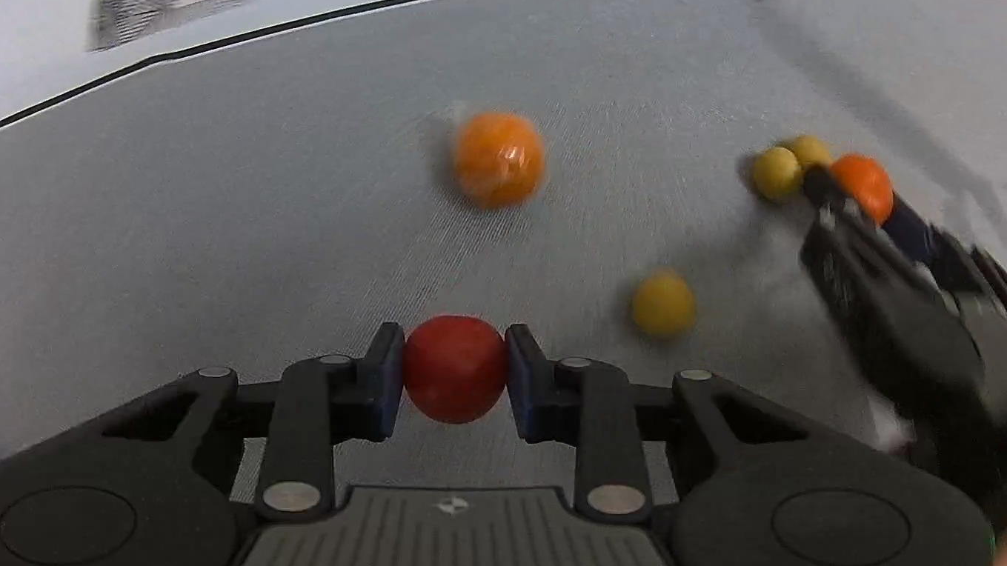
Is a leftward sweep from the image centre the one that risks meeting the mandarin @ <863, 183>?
No
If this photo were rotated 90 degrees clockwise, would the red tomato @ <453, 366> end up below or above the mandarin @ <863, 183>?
Above
